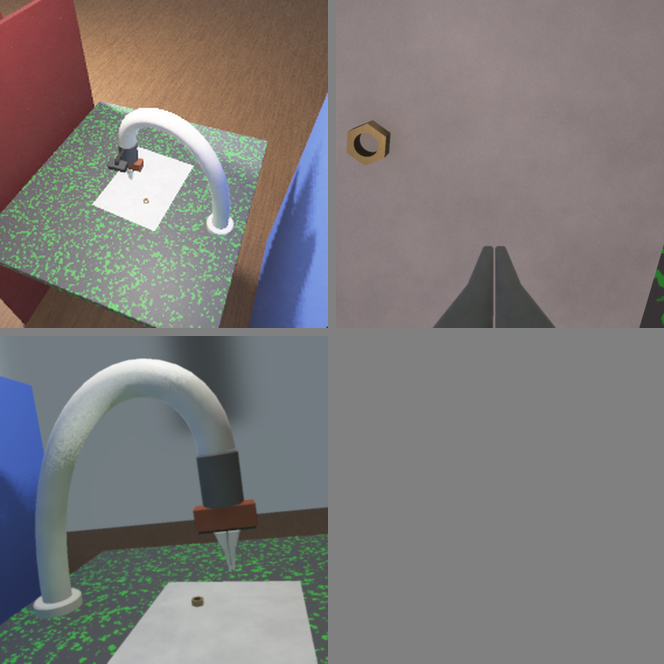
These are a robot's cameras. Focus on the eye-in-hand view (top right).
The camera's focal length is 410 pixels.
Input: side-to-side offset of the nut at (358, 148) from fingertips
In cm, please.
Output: 7.0 cm left
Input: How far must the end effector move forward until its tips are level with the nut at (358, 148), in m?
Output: 0.063 m
